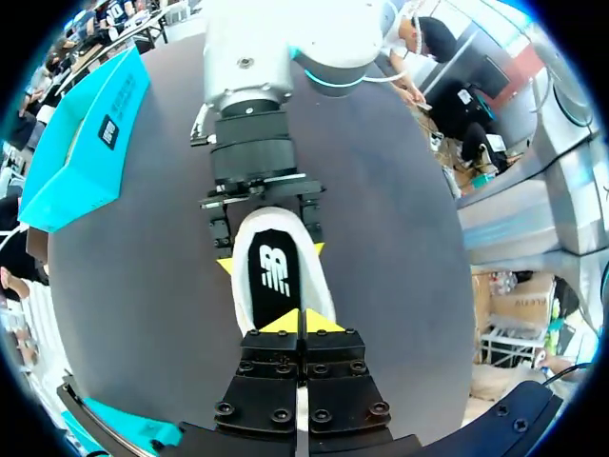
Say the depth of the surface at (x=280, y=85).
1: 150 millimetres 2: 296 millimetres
1
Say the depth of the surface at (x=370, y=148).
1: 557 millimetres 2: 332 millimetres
2
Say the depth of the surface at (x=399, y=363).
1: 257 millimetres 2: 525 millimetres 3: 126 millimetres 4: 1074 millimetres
1
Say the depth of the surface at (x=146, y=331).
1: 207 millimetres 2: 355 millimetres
1
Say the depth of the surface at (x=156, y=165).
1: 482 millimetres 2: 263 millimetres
2
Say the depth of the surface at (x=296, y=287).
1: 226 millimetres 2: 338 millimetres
1
